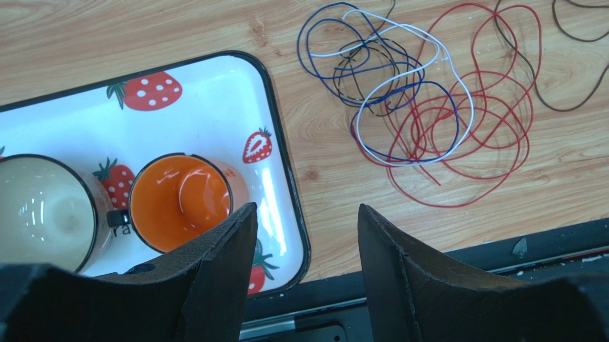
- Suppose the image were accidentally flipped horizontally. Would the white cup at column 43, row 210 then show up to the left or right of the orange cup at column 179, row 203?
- Right
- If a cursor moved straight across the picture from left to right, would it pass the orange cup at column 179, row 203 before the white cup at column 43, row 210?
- No
